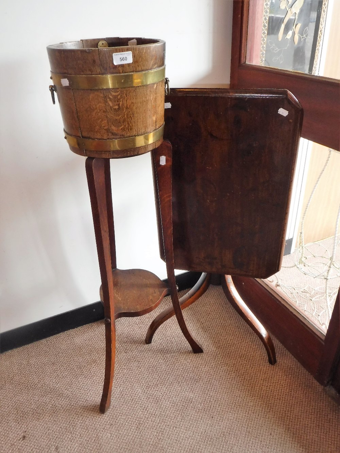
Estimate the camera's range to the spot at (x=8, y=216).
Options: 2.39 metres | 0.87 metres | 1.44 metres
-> 1.44 metres
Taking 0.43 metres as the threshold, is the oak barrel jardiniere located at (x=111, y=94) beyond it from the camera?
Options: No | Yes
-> Yes
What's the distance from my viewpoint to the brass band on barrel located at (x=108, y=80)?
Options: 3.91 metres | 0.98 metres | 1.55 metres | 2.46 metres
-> 0.98 metres
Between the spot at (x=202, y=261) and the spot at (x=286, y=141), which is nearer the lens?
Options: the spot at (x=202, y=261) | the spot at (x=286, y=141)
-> the spot at (x=286, y=141)
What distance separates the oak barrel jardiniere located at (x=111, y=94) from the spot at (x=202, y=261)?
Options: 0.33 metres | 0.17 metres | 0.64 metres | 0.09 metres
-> 0.64 metres
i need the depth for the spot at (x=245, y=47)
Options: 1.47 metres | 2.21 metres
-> 1.47 metres
